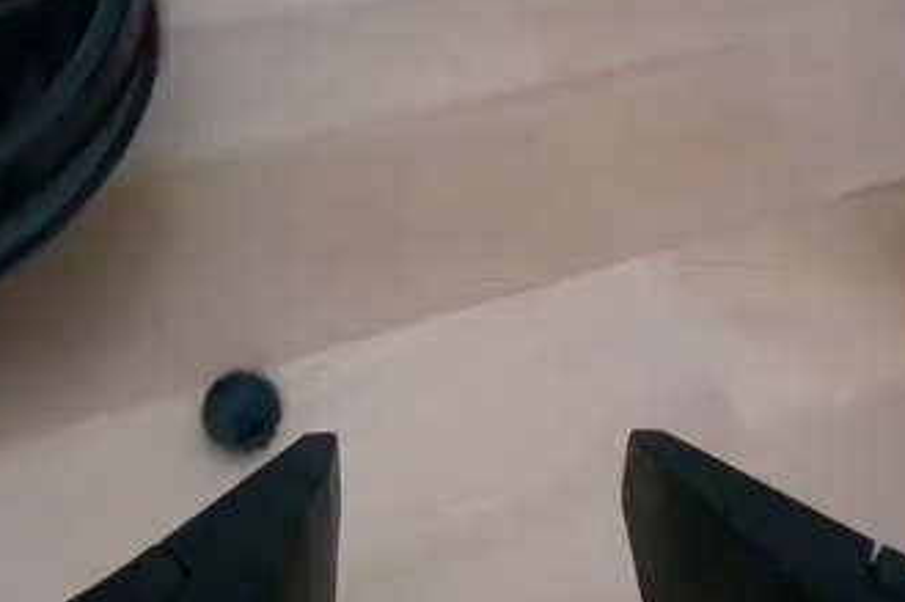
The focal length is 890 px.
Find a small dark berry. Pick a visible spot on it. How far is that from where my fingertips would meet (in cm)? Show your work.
Where the fingertips would meet: pixel (462, 473), depth ≈ 11.0 cm
Small dark berry: pixel (240, 408), depth ≈ 16.9 cm
Ahead = object depth - fingertip depth = 16.9 - 11.0 = 5.9 cm
Right of the fingertips ≈ -3.6 cm
Down from the fingertips ≈ -0.2 cm
Distance = √(ahead² + right² + down²) = √(5.9² + (-3.6)² + (-0.2)²) = 6.9 cm
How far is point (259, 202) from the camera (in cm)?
18.9
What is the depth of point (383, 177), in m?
0.198
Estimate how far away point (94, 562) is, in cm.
15.7
